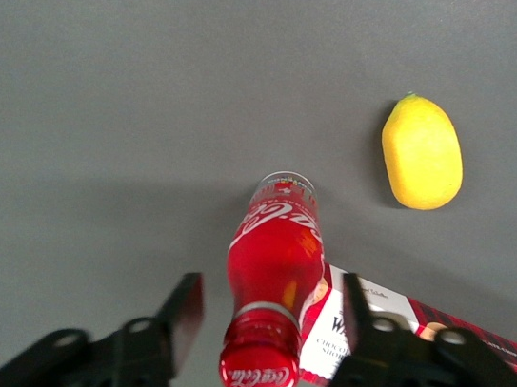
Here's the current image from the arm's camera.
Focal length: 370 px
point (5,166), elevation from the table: 0.0cm
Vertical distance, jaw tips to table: 14.7cm
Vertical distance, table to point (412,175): 4.4cm
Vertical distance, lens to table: 28.8cm
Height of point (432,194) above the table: 4.3cm
